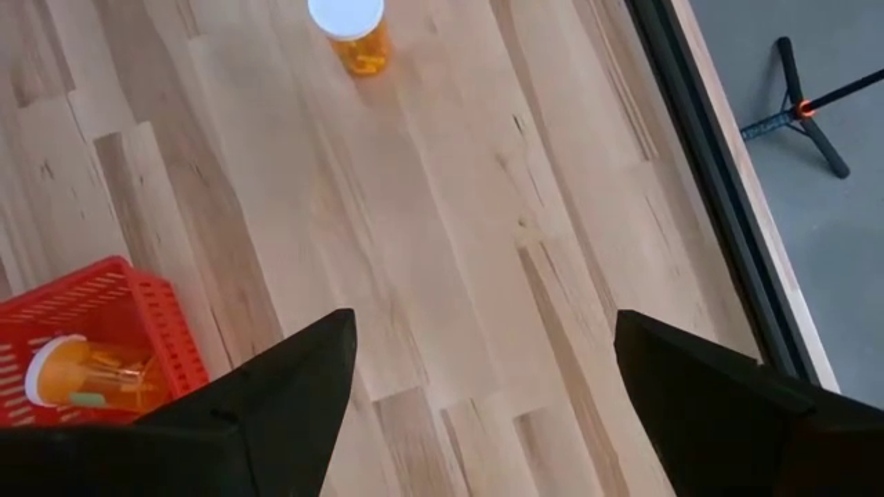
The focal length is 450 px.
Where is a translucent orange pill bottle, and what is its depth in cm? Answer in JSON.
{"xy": [90, 374], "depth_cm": 28.3}
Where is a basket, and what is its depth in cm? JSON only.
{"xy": [112, 304], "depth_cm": 31.6}
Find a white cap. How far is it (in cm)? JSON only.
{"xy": [32, 378], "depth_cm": 27.3}
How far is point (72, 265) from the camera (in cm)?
32.3
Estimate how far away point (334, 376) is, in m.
0.089
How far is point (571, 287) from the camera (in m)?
0.322
